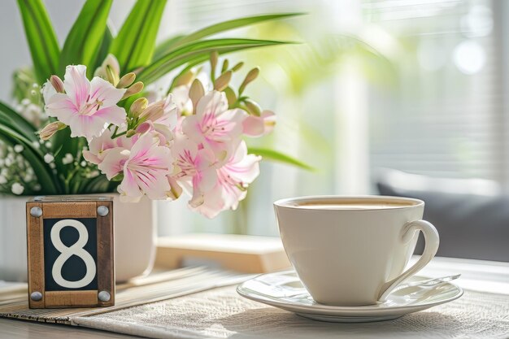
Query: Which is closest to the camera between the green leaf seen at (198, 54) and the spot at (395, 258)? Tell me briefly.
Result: The closer one is the spot at (395, 258).
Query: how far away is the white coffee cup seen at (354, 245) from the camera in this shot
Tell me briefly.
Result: 73.2 cm from the camera.
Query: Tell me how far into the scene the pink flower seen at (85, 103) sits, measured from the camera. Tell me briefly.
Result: 78.5 cm, roughly.
